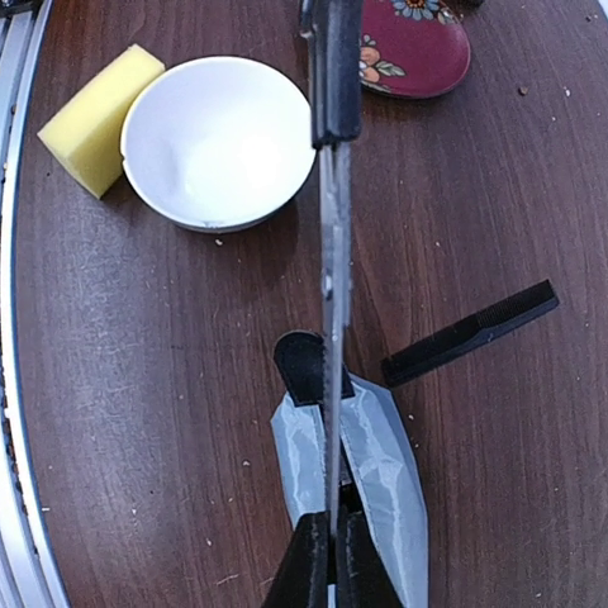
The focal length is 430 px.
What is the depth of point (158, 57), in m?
0.30
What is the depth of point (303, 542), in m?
0.08
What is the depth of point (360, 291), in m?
0.30
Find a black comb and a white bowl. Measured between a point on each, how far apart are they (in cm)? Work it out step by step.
Black comb: at (476, 329), depth: about 31.5 cm
White bowl: at (218, 151), depth: about 28.1 cm
Difference across the image: about 22.8 cm
Depth difference = 31.5 - 28.1 = 3.4 cm
Distance = sqrt(difference across the image^2 + depth difference^2) = sqrt(22.8^2 + 3.4^2) = 23.1 cm
